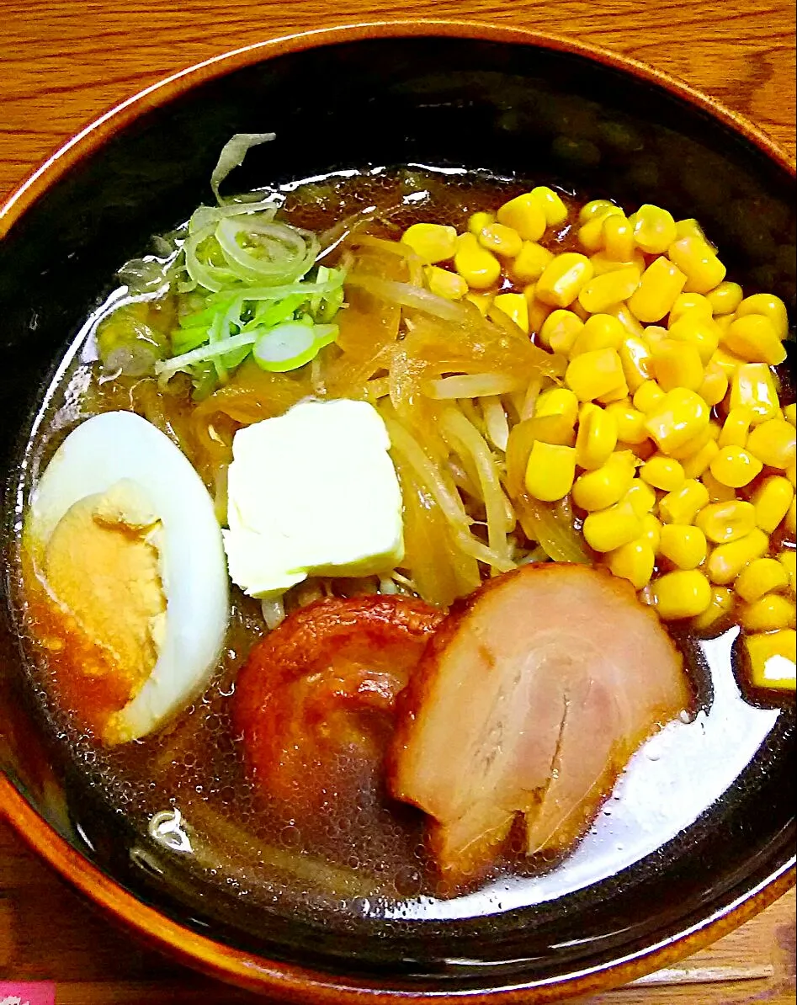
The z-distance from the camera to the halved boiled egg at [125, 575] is 23.1cm.
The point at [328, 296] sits 24.8cm from the camera.
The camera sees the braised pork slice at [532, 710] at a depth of 22.4cm.
